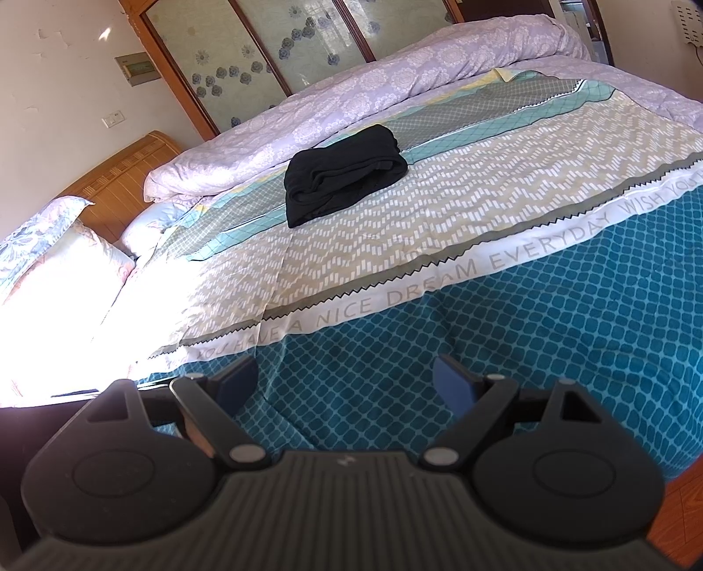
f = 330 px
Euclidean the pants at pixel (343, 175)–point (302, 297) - 8 inches
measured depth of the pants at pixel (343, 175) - 19 inches
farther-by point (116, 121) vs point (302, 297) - 40 inches
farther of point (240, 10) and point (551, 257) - point (240, 10)
